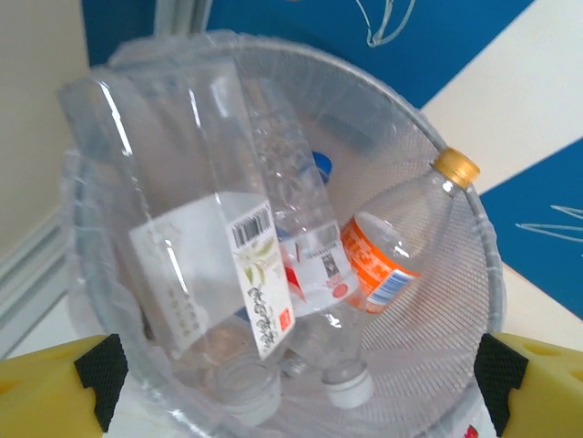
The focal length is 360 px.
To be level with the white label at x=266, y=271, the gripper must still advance 8.8 cm.
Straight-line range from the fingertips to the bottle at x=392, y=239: 18.6 cm.
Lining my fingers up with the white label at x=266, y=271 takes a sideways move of 1.6 cm left.
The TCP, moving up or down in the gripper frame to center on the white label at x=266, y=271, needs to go 3.4 cm down.
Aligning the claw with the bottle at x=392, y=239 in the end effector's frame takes 7.1 cm right and 5.6 cm down.
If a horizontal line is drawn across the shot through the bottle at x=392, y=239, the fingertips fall below it.
